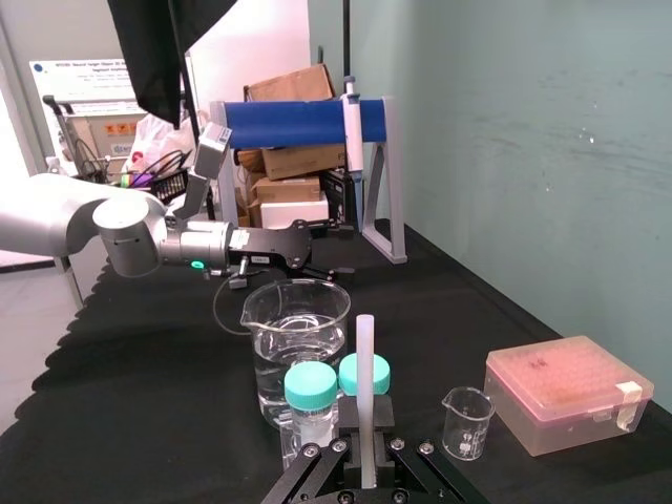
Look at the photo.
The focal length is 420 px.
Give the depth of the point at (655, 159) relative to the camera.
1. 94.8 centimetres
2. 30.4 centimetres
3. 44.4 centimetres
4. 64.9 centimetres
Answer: 4
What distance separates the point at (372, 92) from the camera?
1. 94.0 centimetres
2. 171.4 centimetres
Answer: 2
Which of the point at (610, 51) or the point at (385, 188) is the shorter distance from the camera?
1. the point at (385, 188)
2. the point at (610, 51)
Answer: 2
